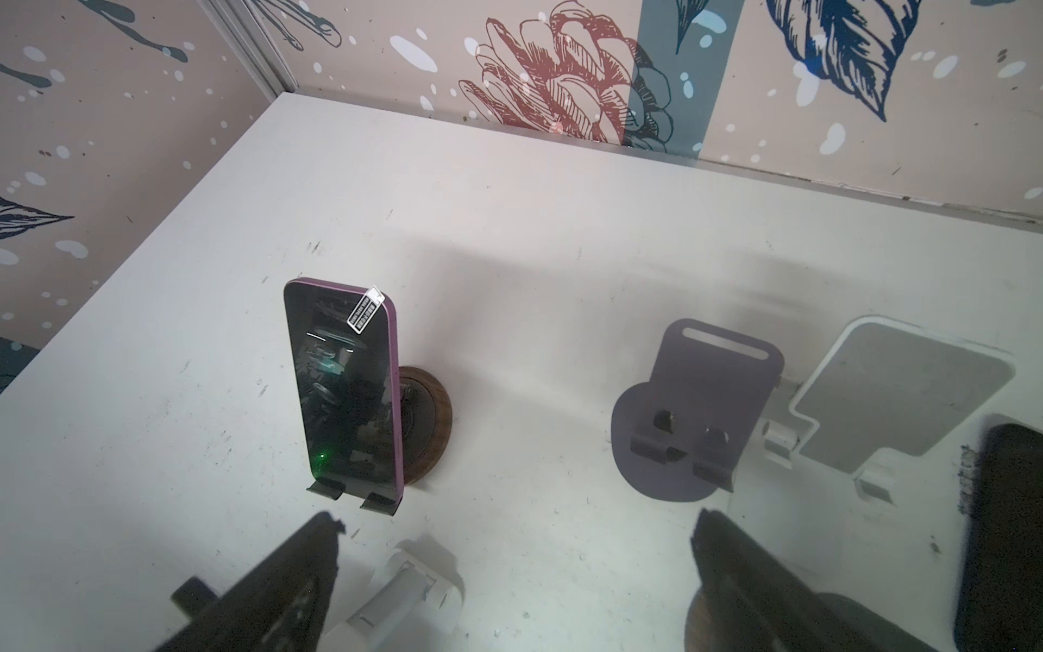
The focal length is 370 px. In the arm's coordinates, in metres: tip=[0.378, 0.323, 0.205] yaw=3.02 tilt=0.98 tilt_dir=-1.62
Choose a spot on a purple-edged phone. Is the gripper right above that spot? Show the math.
Purple-edged phone: pixel (338, 318)
Where the gripper would land: (550, 537)
Error right in the picture ≈ -0.113 m
Error up in the picture ≈ 0.102 m
Picture right, in the arm's axes = (cos(yaw), sin(yaw)) = (cos(3.02), sin(3.02)) = (-0.993, 0.121)
Picture up, in the arm's axes = (-sin(yaw), cos(yaw)) = (-0.121, -0.993)
Move = error right * picture right + error up * picture up = -0.113 * (-0.993, 0.121) + 0.102 * (-0.121, -0.993) = (0.100, -0.115) m
Goal = tip + move = (0.378, 0.323) + (0.100, -0.115) = (0.478, 0.208) m
Length of the move = sqrt(0.100^2 + (-0.115)^2) = 0.152 m
Lined up (within 0.02 m)? 0.152 >= 0.02, so no
